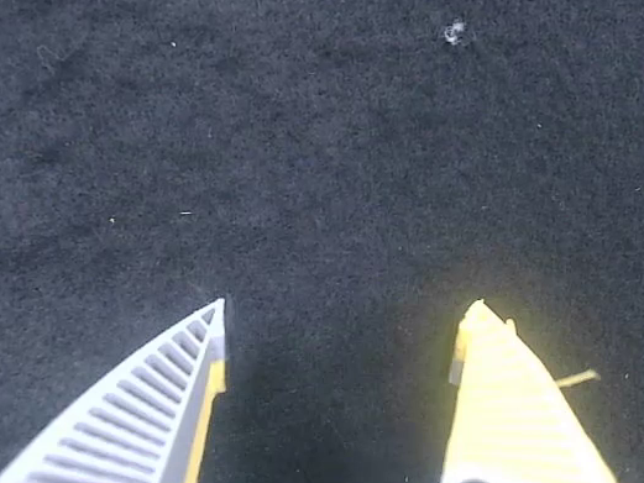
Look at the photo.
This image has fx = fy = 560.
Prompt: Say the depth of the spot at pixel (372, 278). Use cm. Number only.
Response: 17.4

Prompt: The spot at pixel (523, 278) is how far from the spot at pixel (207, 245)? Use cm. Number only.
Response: 10.5

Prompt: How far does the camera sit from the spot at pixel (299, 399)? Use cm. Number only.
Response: 16.2

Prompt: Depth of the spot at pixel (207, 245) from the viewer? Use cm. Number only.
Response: 15.9

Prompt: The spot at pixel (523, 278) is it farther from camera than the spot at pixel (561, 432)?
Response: Yes.

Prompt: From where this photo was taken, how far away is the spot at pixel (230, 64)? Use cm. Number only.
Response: 16.9

